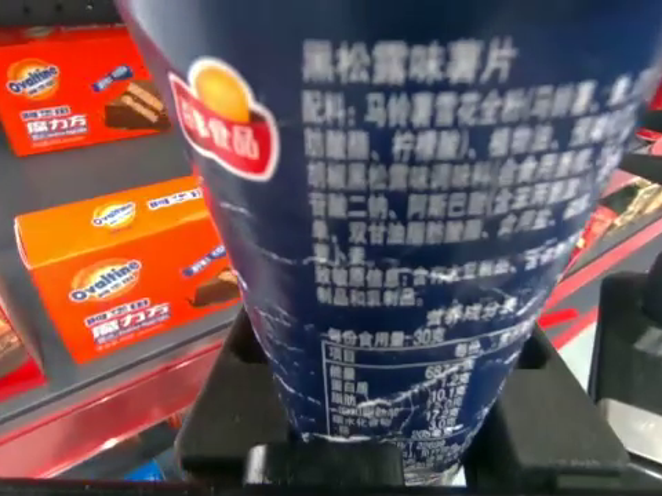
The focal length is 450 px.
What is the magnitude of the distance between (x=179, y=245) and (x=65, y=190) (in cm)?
20.4

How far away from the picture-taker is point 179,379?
0.32 metres

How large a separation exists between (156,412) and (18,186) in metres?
0.24

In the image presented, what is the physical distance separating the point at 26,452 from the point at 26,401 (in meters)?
0.03

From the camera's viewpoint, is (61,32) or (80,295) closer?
(80,295)

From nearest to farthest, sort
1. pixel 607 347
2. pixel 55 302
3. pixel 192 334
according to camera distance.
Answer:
pixel 55 302, pixel 192 334, pixel 607 347

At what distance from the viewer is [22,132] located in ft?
1.31

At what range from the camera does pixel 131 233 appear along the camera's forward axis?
0.825ft

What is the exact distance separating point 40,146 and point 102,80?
0.09m

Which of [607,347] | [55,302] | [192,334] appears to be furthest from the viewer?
[607,347]

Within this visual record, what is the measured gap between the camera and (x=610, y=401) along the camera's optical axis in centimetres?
44.3

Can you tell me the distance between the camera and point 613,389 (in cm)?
45.6

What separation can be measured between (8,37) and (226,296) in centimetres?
27.6

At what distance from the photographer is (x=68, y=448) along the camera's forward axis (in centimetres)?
28.6

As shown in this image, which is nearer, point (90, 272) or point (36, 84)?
point (90, 272)

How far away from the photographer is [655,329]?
1.637 feet

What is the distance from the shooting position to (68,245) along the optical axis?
0.780 feet

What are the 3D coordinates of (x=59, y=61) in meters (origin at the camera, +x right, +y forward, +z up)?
(-0.229, 0.381, 0.158)

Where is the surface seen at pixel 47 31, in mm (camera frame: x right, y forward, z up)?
(-242, 384, 185)

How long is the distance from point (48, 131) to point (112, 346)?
237 mm

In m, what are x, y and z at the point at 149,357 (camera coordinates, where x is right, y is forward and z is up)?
(-0.123, 0.306, -0.075)

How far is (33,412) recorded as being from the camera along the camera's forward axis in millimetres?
268
